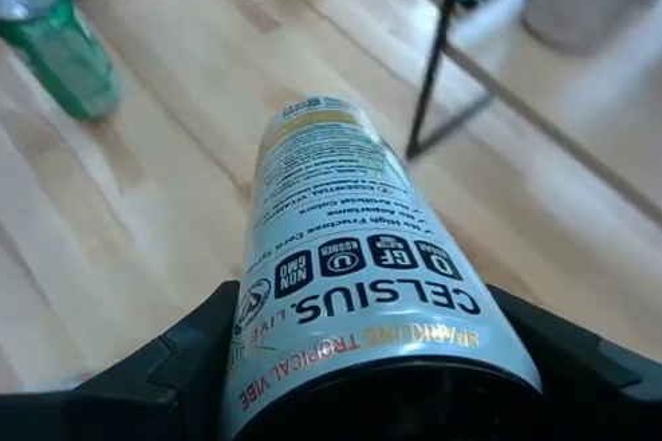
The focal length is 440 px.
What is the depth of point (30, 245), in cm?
38.8
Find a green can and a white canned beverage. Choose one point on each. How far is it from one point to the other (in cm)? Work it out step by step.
Green can: pixel (39, 22), depth ≈ 34.0 cm
White canned beverage: pixel (370, 311), depth ≈ 6.7 cm
Difference in the image plane ≈ 29.8 cm
Depth difference = 34.0 - 6.7 = 27.3 cm
Distance = √(difference in the image plane² + depth difference²) = √(29.8² + 27.3²) = 40.4 cm
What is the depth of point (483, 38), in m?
0.296
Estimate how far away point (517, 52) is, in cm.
29.1
